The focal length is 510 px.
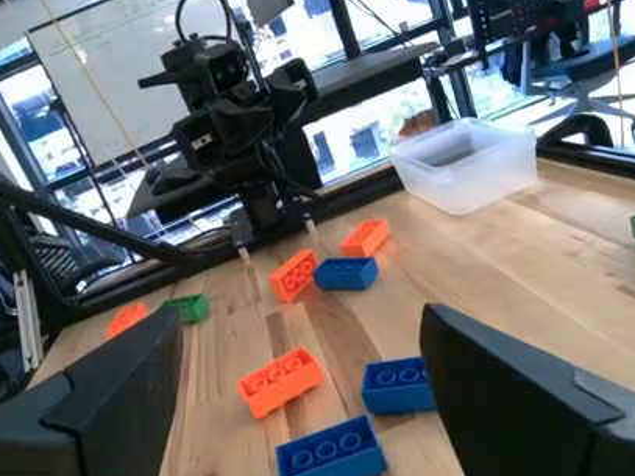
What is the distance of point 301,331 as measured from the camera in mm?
505

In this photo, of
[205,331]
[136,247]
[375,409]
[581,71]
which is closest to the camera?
[375,409]

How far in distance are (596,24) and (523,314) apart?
3281 mm

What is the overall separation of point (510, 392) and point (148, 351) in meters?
0.06

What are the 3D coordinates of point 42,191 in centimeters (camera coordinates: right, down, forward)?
(-205.9, -35.2, 357.6)

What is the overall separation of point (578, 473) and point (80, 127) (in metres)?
3.66

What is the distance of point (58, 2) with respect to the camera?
3.29 meters

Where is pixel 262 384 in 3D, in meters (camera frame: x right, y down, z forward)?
(-0.045, 0.118, 0.406)

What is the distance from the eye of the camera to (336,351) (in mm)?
454

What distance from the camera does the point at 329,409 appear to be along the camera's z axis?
38.3 cm

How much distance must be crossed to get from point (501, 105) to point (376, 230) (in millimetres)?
3195

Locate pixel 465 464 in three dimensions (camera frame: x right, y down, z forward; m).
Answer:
(0.025, 0.039, 0.091)

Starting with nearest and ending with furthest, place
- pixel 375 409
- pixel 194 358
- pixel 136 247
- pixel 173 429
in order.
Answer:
pixel 375 409
pixel 173 429
pixel 194 358
pixel 136 247

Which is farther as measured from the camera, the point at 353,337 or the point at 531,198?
the point at 531,198

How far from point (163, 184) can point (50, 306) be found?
1.512ft

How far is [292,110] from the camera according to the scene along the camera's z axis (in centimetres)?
57.8

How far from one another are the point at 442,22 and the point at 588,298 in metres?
3.80

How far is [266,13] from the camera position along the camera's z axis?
4.200 ft

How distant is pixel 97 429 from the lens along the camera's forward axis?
6.1 cm

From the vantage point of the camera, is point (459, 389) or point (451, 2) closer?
point (459, 389)

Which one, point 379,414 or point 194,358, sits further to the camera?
point 194,358

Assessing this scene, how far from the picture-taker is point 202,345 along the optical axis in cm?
54.6

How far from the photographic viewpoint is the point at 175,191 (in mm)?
1112
